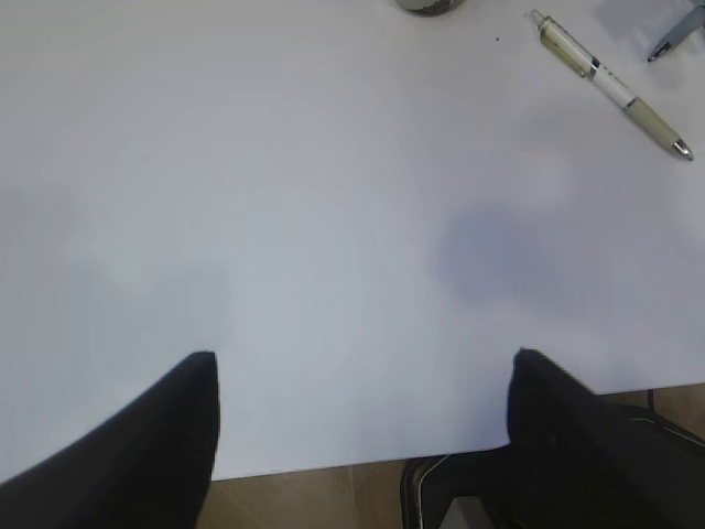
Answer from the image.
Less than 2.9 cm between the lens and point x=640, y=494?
No.
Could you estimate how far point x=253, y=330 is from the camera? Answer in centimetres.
Roughly 35.8 cm.
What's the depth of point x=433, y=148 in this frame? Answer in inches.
Maybe 14.9 in.
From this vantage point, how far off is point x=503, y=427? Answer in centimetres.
About 33.8 cm.
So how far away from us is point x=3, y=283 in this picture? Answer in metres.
0.372 m.
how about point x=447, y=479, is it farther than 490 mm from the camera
Yes.
